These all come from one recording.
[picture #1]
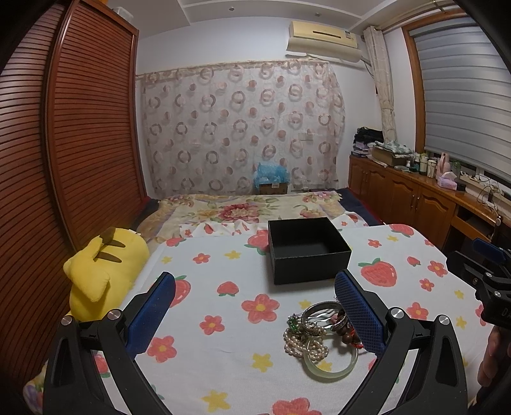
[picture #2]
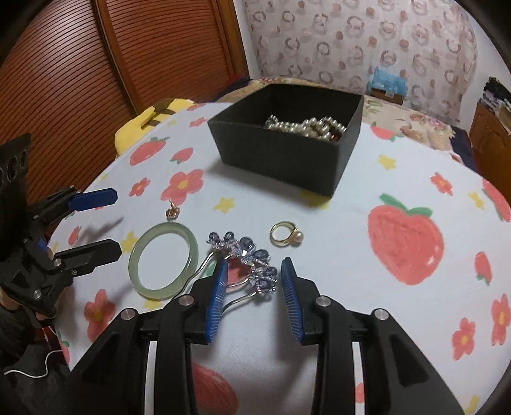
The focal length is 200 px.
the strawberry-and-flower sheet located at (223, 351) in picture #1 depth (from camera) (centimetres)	20.5
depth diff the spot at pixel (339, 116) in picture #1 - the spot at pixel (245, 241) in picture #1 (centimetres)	147.2
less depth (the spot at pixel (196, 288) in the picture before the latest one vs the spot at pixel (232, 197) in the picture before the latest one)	spot at pixel (196, 288) in the picture before the latest one
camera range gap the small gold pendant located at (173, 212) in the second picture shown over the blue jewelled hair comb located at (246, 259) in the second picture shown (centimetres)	5.2
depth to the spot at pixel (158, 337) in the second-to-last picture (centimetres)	21.5
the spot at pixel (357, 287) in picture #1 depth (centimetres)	8.4
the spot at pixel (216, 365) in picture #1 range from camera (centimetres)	18.4
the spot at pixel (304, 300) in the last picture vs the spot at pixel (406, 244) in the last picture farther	spot at pixel (406, 244) in the last picture
